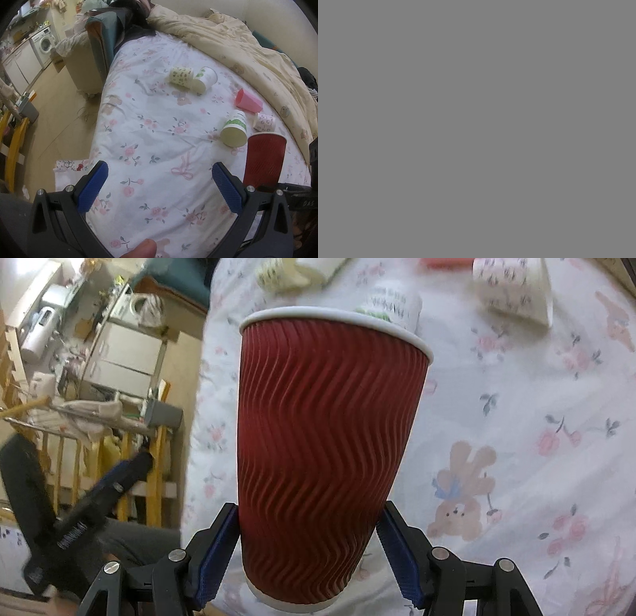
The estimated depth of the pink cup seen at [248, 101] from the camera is 32.0 cm.
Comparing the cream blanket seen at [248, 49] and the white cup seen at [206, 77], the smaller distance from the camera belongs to the white cup.
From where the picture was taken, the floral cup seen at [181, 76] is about 33.3 cm away.
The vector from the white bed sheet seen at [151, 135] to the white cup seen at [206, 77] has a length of 23.9 cm.
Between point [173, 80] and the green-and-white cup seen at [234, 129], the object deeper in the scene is point [173, 80].
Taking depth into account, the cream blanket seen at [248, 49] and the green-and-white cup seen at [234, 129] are 76.3 cm apart.
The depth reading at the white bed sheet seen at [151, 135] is 27.6 cm.
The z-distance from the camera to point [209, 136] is 28.9 cm.
